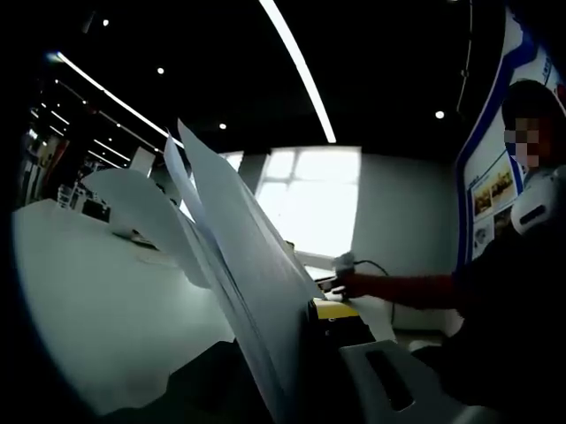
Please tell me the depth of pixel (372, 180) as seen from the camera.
2.561m
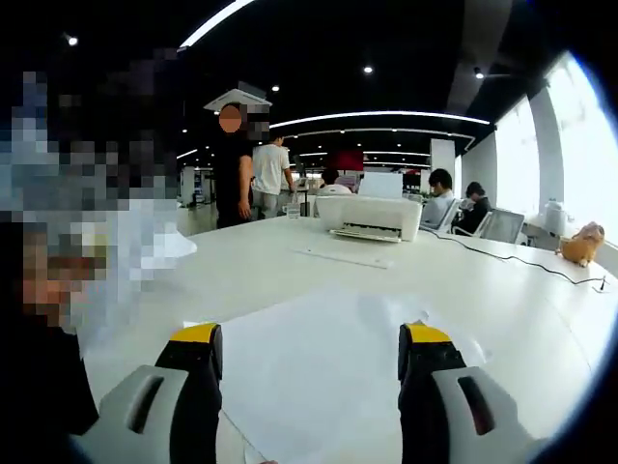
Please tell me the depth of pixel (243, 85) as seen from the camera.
2.421m
